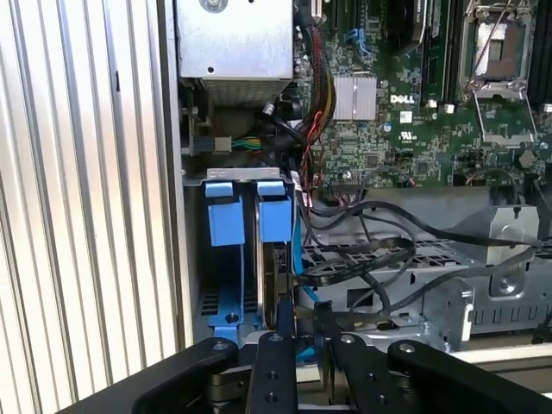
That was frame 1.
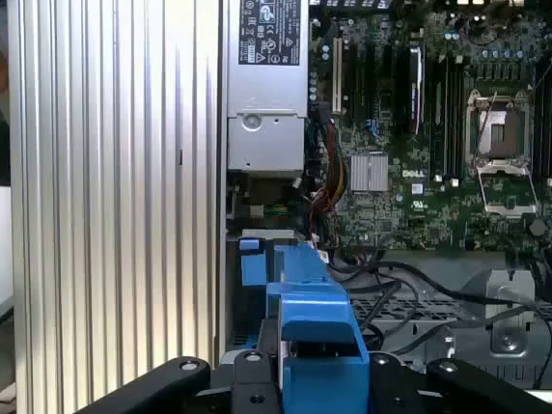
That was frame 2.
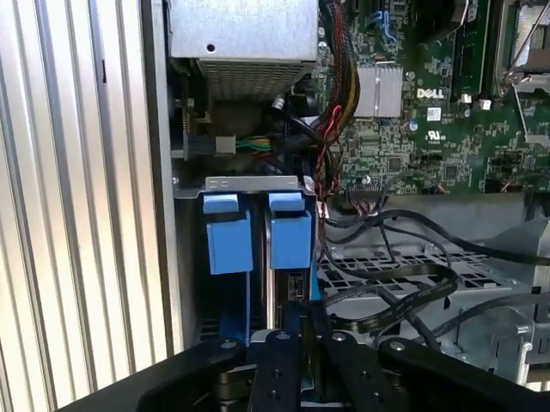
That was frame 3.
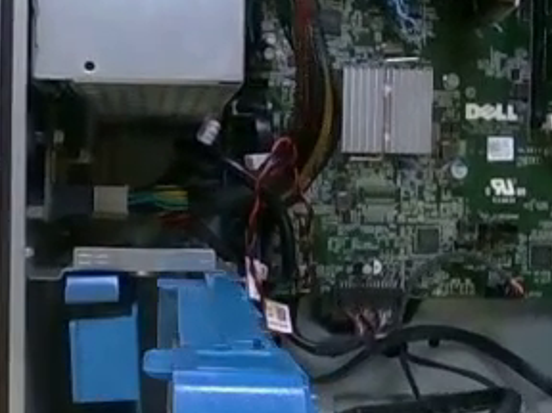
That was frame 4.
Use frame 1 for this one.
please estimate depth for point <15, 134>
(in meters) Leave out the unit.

0.322

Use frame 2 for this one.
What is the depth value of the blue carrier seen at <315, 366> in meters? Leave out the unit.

0.096

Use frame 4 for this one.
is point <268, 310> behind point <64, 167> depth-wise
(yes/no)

yes

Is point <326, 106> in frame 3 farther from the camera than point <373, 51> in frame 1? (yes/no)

no

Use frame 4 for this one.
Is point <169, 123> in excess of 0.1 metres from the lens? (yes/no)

yes

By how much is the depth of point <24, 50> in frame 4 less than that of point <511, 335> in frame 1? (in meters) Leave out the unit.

0.116

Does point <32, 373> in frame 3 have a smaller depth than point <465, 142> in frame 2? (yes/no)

yes

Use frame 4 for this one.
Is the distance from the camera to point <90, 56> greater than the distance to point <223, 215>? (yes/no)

no

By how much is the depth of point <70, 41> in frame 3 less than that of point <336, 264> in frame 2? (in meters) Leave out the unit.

0.192

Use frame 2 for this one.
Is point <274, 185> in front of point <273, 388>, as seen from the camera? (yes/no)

no

